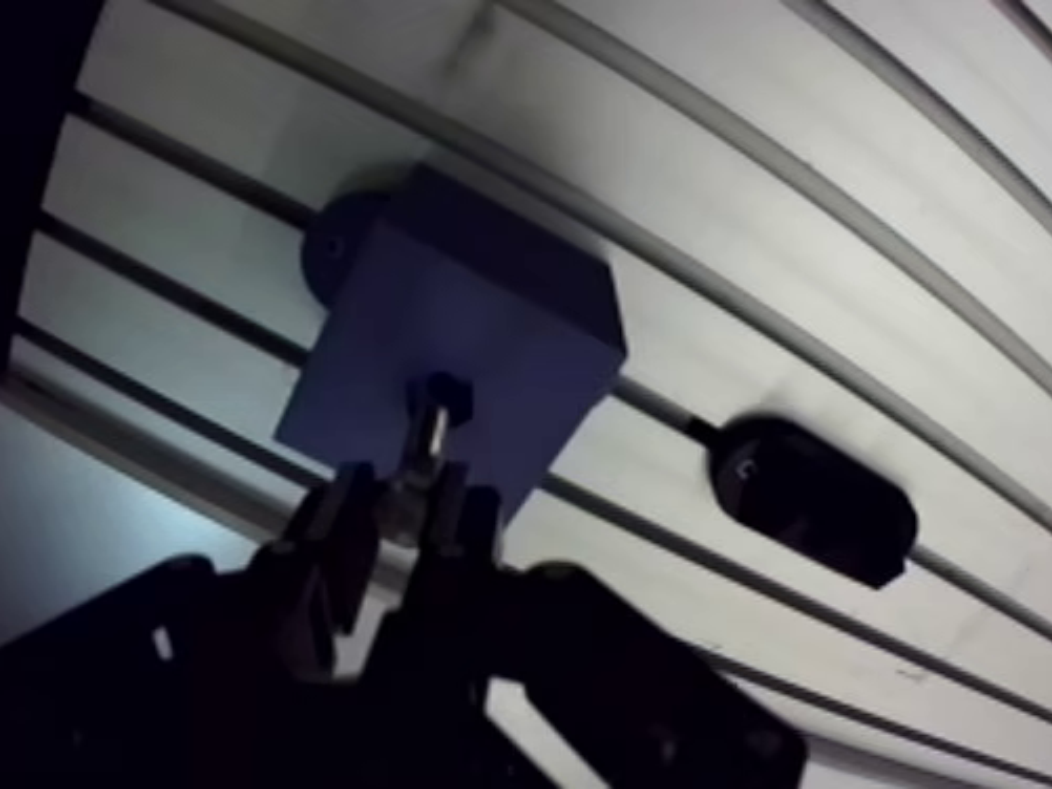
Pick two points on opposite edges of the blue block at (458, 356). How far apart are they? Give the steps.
True span ≈ 7.4 cm
Endpoints: (337, 296), (583, 419)
Span in the image = √((583 - 337)² + (419 - 296)²) = 275 px
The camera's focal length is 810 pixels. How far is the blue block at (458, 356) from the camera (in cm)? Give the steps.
Distance = focal length · true span / span in the image = 810 · 7.4 / 275 = 21.8 cm
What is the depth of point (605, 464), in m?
0.31
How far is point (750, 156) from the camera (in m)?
0.26
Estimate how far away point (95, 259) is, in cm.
26.9
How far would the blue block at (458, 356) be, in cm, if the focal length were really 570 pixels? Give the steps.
Distance = focal length · true span / span in the image = 570 · 7.4 / 275 = 15.3 cm
